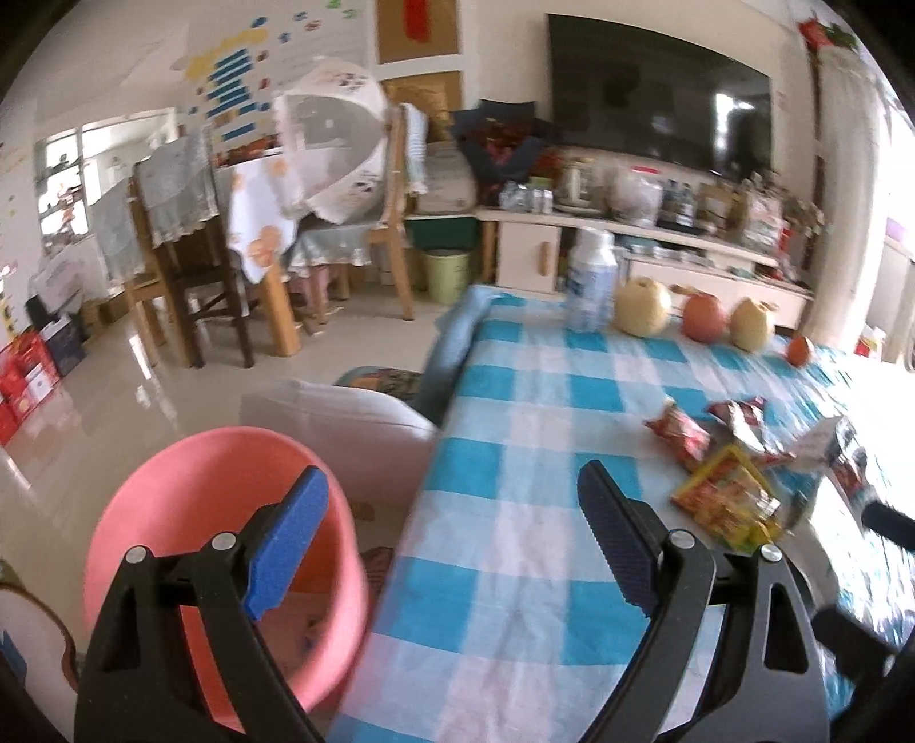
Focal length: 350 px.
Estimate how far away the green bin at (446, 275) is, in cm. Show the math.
True size: about 20.0 cm
Edges: (425, 277), (469, 277)
Size in the image = 469 - 425 = 44 px
Distance = focal length * true size / size in the image = 350 * 20.0 / 44 = 159.1 cm
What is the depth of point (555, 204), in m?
1.271
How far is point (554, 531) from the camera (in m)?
0.210
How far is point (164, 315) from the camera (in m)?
1.520
